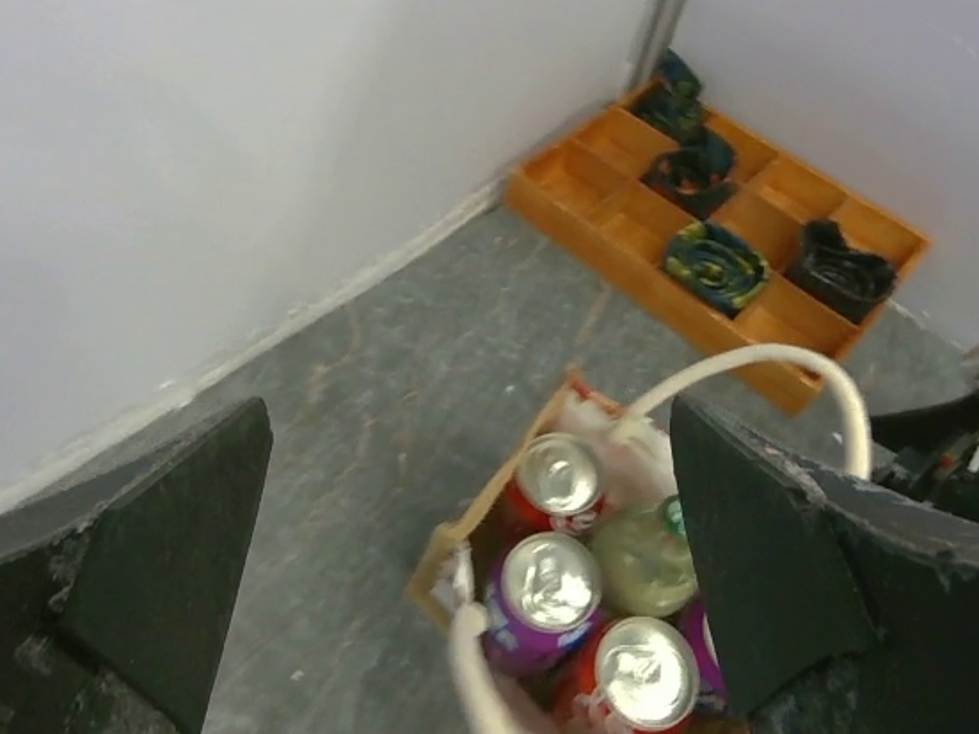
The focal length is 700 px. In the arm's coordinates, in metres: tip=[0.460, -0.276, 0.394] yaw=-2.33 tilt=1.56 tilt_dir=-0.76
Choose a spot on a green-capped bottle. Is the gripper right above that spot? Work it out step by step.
Green-capped bottle: pixel (640, 550)
Where the gripper would land: (424, 713)
Error right in the picture ~ 0.118 m
Error up in the picture ~ 0.065 m
Picture right, in the arm's axes = (cos(yaw), sin(yaw)) = (cos(-2.33), sin(-2.33)) = (-0.688, -0.725)
Picture up, in the arm's axes = (-sin(yaw), cos(yaw)) = (0.725, -0.688)
Move = error right * picture right + error up * picture up = 0.118 * (-0.688, -0.725) + 0.065 * (0.725, -0.688) = (-0.034, -0.130) m
Goal = tip + move = (0.460, -0.276) + (-0.034, -0.130) = (0.426, -0.406) m
Length of the move = sqrt((-0.034)**2 + (-0.130)**2) = 0.134 m
Lined up (within 0.02 m)? 0.134 >= 0.02, so no
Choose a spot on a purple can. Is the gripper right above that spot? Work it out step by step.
Purple can: pixel (542, 589)
Where the gripper would land: (424, 713)
Error right in the picture ~ 0.061 m
Error up in the picture ~ 0.044 m
Picture right, in the arm's axes = (cos(yaw), sin(yaw)) = (cos(-2.33), sin(-2.33)) = (-0.688, -0.725)
Picture up, in the arm's axes = (-sin(yaw), cos(yaw)) = (0.725, -0.688)
Move = error right * picture right + error up * picture up = 0.061 * (-0.688, -0.725) + 0.044 * (0.725, -0.688) = (-0.010, -0.074) m
Goal = tip + move = (0.460, -0.276) + (-0.010, -0.074) = (0.450, -0.350) m
Length of the move = sqrt((-0.010)**2 + (-0.074)**2) = 0.075 m
Lined up (within 0.02 m)? 0.075 >= 0.02, so no
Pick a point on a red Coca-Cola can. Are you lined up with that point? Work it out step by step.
Red Coca-Cola can: pixel (629, 686)
Where the gripper would land: (424, 713)
Error right in the picture ~ 0.104 m
Error up in the picture ~ -0.005 m (as if seen from straight overhead; perspective puts the point's pixel above the landing spot)
Picture right, in the arm's axes = (cos(yaw), sin(yaw)) = (cos(-2.33), sin(-2.33)) = (-0.688, -0.725)
Picture up, in the arm's axes = (-sin(yaw), cos(yaw)) = (0.725, -0.688)
Move = error right * picture right + error up * picture up = 0.104 * (-0.688, -0.725) + (-0.005) * (0.725, -0.688) = (-0.075, -0.072) m
Goal = tip + move = (0.460, -0.276) + (-0.075, -0.072) = (0.385, -0.348) m
Length of the move = sqrt((-0.075)**2 + (-0.072)**2) = 0.104 m
Lined up (within 0.02 m)? 0.104 >= 0.02, so no
